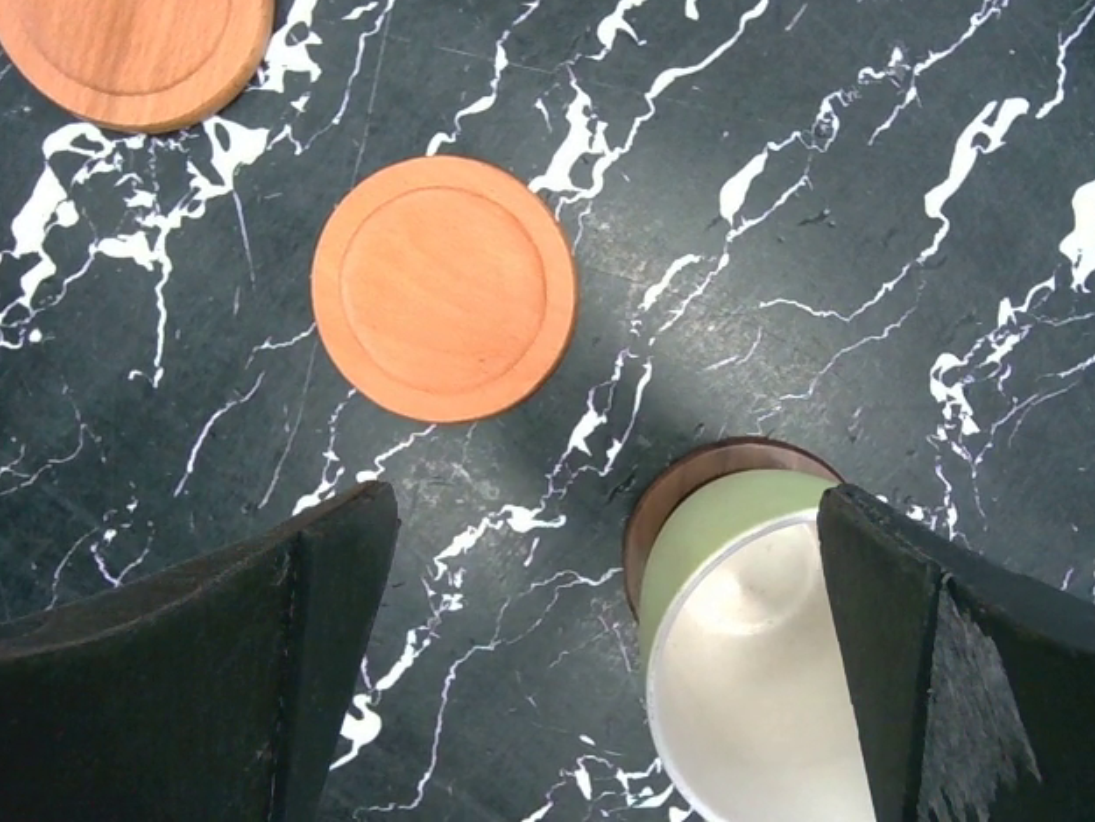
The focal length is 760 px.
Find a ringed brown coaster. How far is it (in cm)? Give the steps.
Position in the image: (137, 51)
Endpoints: (9, 56), (261, 56)
Size in pixels = 261 - 9 = 252 px
True size ≈ 8.0 cm
Depth = focal length × true size / size in pixels = 760 × 8.0 / 252 = 24.1 cm
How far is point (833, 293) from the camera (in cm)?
26.9
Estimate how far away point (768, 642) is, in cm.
26.5
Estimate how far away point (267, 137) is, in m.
0.257
